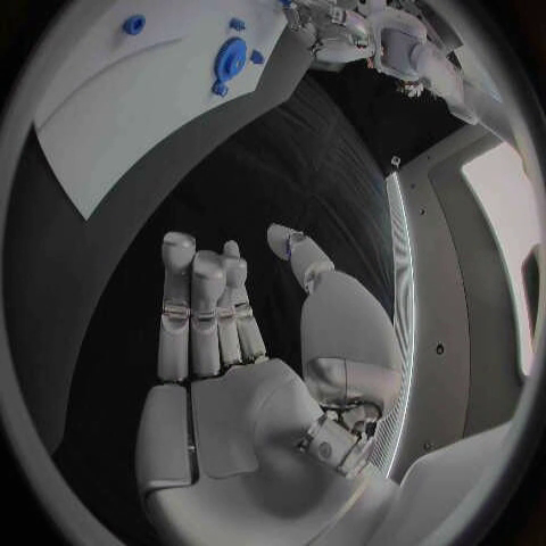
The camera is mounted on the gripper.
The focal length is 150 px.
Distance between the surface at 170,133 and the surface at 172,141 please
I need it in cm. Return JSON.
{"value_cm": 2.2}
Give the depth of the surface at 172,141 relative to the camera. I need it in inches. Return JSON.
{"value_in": 7.0}
